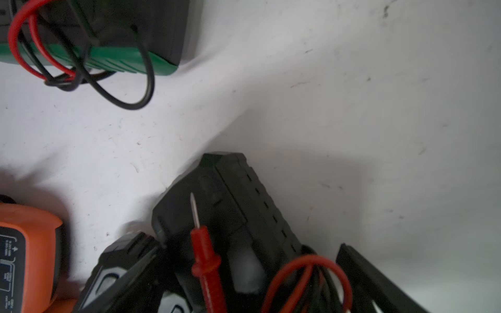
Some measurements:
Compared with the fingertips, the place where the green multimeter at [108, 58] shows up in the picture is higher.
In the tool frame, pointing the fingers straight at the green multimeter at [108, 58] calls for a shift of 7.5 centimetres left and 8.9 centimetres up.
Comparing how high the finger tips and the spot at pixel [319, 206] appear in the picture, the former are lower.
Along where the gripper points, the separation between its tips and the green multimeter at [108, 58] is 3.8 centimetres.
